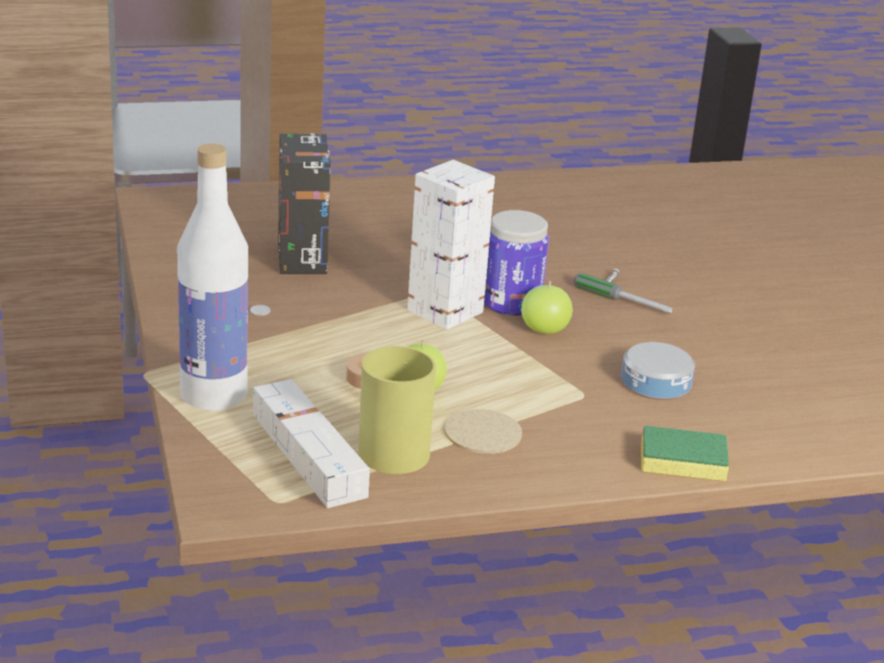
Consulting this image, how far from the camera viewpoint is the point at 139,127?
353.4 centimetres

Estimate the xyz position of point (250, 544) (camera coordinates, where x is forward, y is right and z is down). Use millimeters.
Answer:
(1547, -191, 214)

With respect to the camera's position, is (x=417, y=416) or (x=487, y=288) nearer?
(x=417, y=416)

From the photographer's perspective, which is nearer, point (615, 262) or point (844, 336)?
point (844, 336)

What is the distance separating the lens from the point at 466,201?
6.146 feet

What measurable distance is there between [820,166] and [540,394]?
92.1 cm

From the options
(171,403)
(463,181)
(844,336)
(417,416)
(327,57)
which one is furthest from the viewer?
(327,57)

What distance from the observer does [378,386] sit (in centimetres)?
160.8

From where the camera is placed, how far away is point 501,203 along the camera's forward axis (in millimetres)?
2298

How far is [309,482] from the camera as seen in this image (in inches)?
63.80

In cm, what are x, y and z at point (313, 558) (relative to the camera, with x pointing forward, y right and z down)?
(292.0, -24.3, 42.9)

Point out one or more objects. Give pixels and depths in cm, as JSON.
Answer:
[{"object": "jar", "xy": [515, 260], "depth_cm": 194.4}, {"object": "mug", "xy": [396, 409], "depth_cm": 161.5}]

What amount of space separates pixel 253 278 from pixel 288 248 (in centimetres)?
6.1

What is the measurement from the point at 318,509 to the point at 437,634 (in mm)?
1219

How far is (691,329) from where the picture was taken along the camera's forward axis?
1.988m

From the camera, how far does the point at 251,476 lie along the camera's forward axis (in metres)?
1.633

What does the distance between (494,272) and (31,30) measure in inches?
51.22

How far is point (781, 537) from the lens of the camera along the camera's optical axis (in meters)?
3.077
